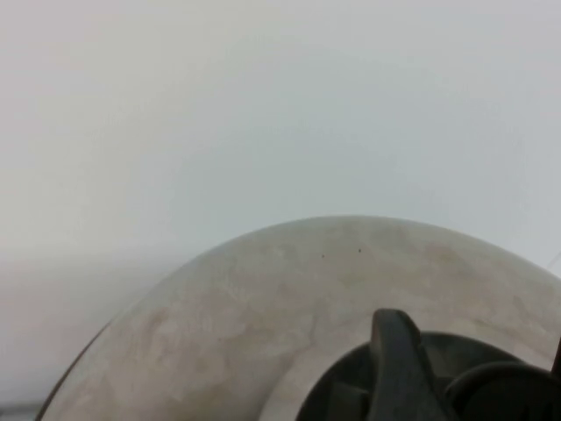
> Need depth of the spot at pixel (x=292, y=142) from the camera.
37.3 centimetres.
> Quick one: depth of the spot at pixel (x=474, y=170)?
42.1 centimetres.
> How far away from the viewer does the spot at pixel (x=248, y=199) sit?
38.5 centimetres.
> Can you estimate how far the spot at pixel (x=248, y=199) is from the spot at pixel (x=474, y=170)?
18.2 centimetres.
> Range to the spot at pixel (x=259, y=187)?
38.2 centimetres.
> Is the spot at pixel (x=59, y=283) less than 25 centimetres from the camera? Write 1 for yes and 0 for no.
0
